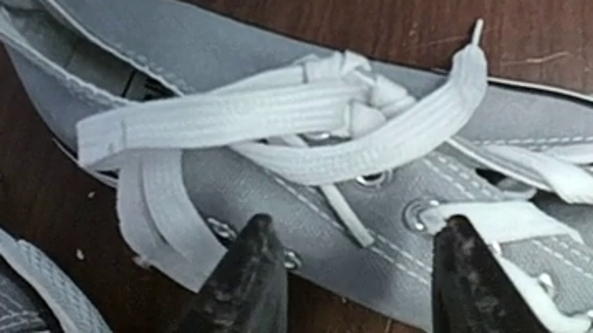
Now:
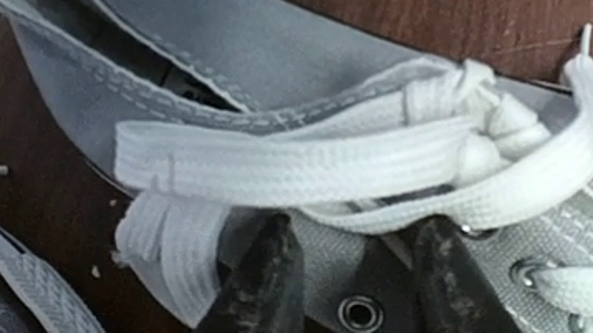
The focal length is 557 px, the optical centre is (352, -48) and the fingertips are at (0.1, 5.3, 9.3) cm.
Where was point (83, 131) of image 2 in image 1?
[63, 127]
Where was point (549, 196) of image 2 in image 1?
[418, 146]
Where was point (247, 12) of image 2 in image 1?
[192, 25]
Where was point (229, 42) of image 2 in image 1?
[177, 48]
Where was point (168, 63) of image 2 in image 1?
[129, 67]
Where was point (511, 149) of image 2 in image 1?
[388, 116]
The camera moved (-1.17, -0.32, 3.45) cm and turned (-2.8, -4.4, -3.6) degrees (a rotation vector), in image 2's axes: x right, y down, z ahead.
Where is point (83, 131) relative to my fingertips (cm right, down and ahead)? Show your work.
In image 1: (63, 127)
Lens distortion: large, but it has little effect on this depth
Without the rotation = (63, 127) rotated by (2.8, 4.4, 3.6) degrees = (110, 76)
Shift in y = 76 - 131 = -55 px
Pixels from centre = 76 - (-48) = 124 px
Depth = (focal length * move down - pixels from centre * move ahead) / shift = (557 * (-0.32) - 124 * 3.45) / (-55) = (-178.24 - 427.8) / (-55) = -606.04 / (-55) = 11.0 cm
Right of the camera: about -6.0 cm
Down from the camera: about 4.0 cm
Offset = (right, down, depth) - fingertips = (-6.0, 4.0, 11.0) - (0.1, 5.3, 9.3) = (-6.1, -1.3, 1.7) cm
Between the fingers? no
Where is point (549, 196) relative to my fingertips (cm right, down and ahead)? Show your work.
In image 1: (418, 146)
Lens distortion: too large to triangulate
Depth: about 8.4 cm
Right of the camera: about 3.3 cm
Down from the camera: about 4.1 cm
Offset = (right, down, depth) - fingertips = (3.3, 4.1, 8.4) - (0.1, 5.3, 9.3) = (3.2, -1.2, -0.9) cm
Between the fingers? maybe
